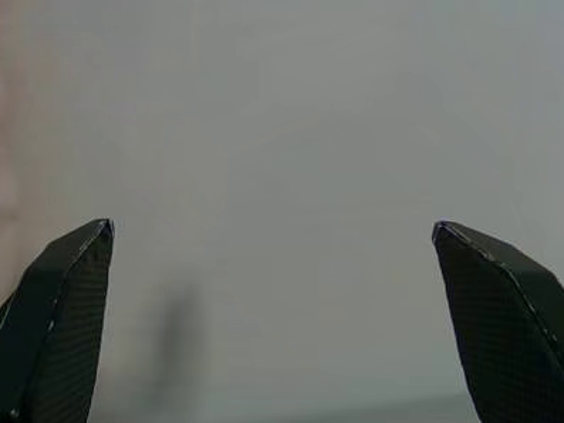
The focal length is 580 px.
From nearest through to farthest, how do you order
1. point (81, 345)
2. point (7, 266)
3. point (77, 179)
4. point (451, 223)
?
1. point (81, 345)
2. point (451, 223)
3. point (7, 266)
4. point (77, 179)

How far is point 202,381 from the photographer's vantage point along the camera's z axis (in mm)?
271

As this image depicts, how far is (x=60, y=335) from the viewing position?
0.255 ft

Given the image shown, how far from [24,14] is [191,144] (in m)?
0.15

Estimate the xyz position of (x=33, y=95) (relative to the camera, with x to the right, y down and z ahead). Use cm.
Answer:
(-14.7, -6.8, 32.7)

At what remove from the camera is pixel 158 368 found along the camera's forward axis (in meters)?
0.27

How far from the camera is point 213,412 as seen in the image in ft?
0.88

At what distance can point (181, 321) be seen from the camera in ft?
0.92

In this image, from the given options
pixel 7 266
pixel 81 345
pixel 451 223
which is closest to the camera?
pixel 81 345

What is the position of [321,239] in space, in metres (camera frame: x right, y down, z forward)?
(0.019, 0.014, 0.297)

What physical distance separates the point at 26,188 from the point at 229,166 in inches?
4.34

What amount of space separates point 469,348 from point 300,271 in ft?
0.62

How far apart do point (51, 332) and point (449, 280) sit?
7.1 cm

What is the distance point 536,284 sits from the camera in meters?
0.09

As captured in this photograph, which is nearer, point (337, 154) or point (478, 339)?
point (478, 339)

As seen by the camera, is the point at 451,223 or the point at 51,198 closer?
the point at 451,223

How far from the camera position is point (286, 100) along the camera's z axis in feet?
1.09

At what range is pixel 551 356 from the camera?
0.257 feet

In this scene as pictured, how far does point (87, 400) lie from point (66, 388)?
0.01m

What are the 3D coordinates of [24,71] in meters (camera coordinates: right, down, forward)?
(-0.156, -0.084, 0.332)

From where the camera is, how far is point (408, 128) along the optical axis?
0.32 meters

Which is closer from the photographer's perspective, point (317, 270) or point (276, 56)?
point (317, 270)

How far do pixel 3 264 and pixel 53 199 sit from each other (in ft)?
0.17
